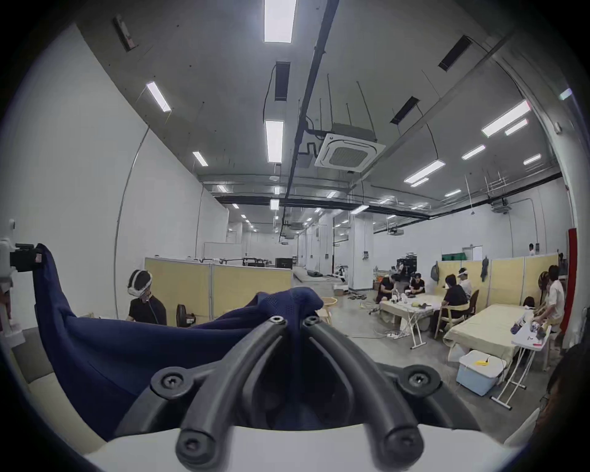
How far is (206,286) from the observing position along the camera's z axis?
1916 millimetres

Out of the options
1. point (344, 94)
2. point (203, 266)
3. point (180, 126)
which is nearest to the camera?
point (203, 266)

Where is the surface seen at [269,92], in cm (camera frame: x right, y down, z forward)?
(-61.9, -349.9, 331.4)

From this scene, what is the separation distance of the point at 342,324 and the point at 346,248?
4844 millimetres

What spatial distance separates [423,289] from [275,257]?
583.4 cm

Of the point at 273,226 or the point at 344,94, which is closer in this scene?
the point at 344,94

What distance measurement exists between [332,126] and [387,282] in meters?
3.878

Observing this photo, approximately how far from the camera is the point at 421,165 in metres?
5.543

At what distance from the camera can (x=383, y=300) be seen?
3.799 metres

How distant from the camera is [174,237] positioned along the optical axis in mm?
2626

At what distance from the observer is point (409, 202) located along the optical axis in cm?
810.5

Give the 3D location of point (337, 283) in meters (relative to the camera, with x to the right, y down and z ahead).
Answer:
(1.910, 2.146, 7.587)

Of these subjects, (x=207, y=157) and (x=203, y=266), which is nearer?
(x=203, y=266)

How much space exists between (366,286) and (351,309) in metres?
3.055

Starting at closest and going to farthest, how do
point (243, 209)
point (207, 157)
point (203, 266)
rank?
point (203, 266), point (207, 157), point (243, 209)

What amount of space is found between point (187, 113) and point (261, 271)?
5.056 metres

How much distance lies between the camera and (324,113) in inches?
155.00

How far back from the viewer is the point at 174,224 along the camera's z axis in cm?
258.8

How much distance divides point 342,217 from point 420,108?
5942 mm

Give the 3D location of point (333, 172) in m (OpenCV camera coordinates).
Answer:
(1.718, -2.832, 7.297)

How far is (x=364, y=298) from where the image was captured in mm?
6044

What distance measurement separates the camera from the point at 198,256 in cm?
369.7

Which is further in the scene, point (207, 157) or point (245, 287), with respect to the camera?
point (207, 157)
